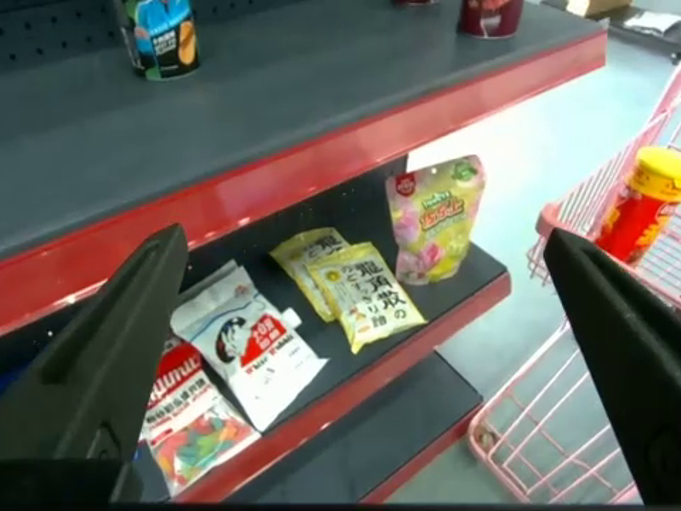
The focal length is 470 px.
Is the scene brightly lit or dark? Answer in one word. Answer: Bright
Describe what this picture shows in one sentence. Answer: A robot gripper faces dark store-style shelves with red edges holding bagged snacks and a few cans, with a pink wire cart on the right.
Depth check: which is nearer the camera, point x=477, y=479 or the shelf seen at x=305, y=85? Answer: shelf seen at x=305, y=85
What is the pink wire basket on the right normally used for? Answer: Carrying shopping items
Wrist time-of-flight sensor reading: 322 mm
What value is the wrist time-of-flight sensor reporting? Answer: The wrist time-of-flight sensor is reporting 322 mm.
